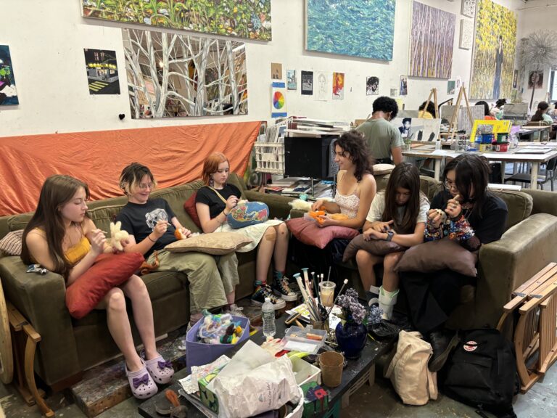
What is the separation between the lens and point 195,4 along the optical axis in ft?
10.7

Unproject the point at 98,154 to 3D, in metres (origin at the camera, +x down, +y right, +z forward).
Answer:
(-0.38, -1.25, 2.89)

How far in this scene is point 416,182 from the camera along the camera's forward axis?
2467 mm

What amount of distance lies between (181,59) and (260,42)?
3.01ft

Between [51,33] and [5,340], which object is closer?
[5,340]

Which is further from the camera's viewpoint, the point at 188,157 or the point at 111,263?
the point at 188,157

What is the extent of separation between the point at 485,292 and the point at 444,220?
43cm

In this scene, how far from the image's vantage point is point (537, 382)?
6.97ft

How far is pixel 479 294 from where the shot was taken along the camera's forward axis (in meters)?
2.20

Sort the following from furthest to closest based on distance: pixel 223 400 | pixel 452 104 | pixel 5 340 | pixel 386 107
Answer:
1. pixel 452 104
2. pixel 386 107
3. pixel 5 340
4. pixel 223 400

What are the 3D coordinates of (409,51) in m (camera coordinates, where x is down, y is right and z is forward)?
(-2.31, 1.92, 6.07)

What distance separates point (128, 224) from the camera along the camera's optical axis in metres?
2.48

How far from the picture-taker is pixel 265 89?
399 centimetres

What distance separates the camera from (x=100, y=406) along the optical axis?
76.9 inches

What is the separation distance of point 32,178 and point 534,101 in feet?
39.5

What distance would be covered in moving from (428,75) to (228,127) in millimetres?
4417

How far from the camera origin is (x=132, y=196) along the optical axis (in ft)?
8.41

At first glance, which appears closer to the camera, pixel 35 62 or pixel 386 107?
pixel 35 62

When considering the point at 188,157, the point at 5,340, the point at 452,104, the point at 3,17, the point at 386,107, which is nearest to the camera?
the point at 5,340

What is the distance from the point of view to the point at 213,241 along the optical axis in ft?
8.09

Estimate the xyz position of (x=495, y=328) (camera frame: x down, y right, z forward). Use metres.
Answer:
(0.62, 1.12, 2.14)

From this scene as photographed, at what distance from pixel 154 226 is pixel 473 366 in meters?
1.89

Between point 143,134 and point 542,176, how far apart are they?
184 inches
